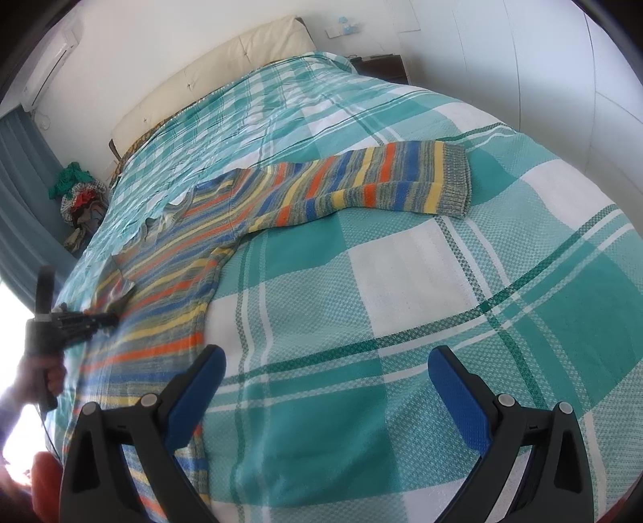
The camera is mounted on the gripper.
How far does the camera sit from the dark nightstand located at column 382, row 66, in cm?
~114.8cm

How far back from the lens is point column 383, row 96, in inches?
~14.2in

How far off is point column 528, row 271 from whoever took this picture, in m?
~0.124m

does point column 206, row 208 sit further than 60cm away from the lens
Nope

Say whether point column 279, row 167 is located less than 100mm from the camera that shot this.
Nope

